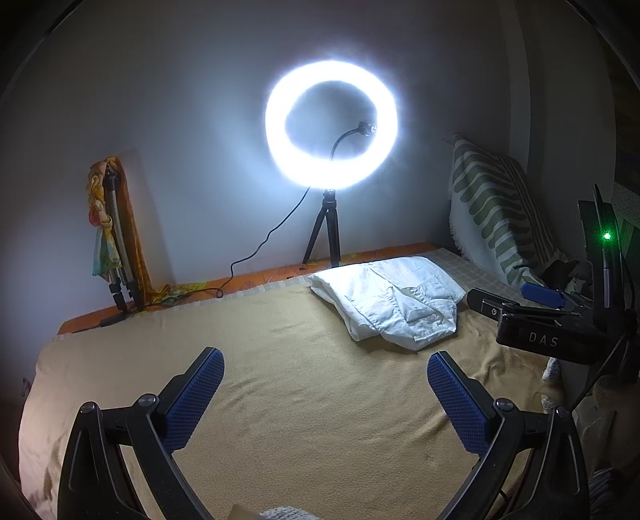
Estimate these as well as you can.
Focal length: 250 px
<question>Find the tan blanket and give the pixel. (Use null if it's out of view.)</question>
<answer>[248, 360]</answer>
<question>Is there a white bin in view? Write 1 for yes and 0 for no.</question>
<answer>0</answer>
